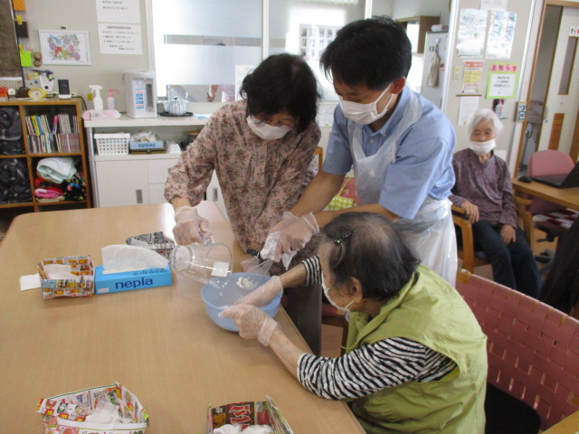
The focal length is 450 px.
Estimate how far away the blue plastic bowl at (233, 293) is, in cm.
129.3
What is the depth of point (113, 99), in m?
3.44
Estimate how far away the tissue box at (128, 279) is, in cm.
138.7
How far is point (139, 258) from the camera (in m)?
1.43
